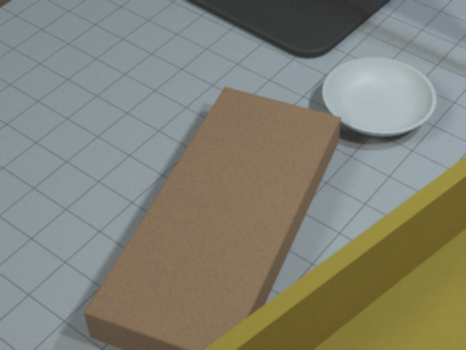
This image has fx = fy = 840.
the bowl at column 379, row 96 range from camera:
71 cm
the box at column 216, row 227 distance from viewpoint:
58 cm
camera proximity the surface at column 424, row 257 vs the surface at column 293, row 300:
the surface at column 293, row 300
